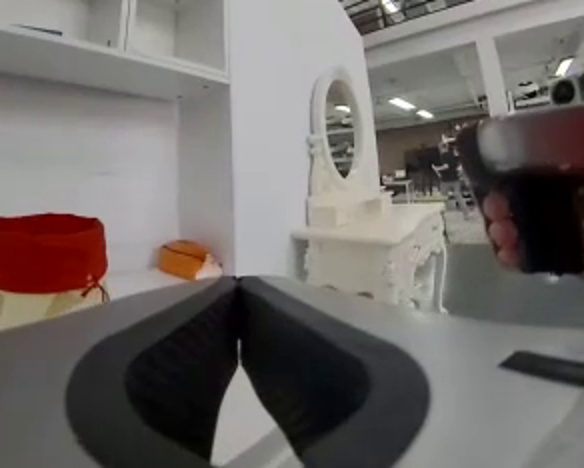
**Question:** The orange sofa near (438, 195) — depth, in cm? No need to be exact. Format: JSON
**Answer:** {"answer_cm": null}

**Question:** Find the distance between the container near (41, 249) and the camera. (Unit: cm) No need to be exact. Format: JSON
**Answer:** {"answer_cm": 26}

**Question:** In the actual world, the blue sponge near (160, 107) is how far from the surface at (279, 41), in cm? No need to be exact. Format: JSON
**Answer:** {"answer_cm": null}

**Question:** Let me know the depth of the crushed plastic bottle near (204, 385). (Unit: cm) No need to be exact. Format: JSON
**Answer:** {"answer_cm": null}

